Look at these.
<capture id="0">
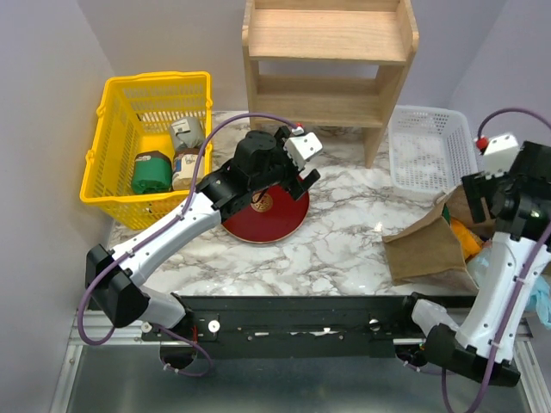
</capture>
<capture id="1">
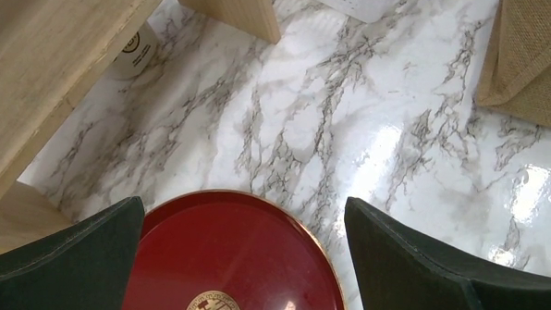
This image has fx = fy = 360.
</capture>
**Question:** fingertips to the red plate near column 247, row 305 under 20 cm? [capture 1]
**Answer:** no

